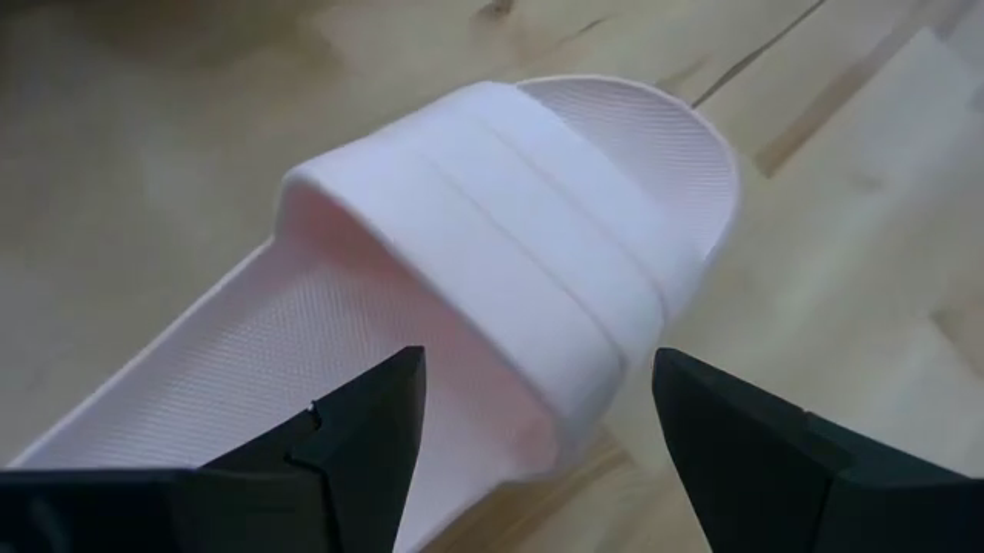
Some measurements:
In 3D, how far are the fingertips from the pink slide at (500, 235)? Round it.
0.03m
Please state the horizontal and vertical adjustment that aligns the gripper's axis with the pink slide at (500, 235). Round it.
left by 0.01m, up by 0.03m
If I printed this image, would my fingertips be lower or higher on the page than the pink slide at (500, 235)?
lower
